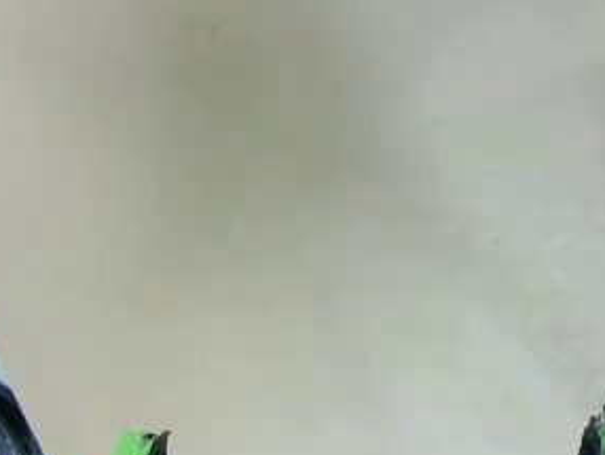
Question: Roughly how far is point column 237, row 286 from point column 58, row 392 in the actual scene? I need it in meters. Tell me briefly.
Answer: Roughly 0.100 m in a straight line.

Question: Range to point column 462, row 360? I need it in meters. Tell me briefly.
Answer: Depth: 0.324 m.

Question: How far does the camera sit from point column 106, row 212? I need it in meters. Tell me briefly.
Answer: 0.322 m or so.

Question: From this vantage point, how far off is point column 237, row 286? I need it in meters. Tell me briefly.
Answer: Somewhere near 0.324 m.

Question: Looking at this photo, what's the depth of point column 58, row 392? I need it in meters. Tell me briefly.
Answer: The camera is 0.335 m from point column 58, row 392.

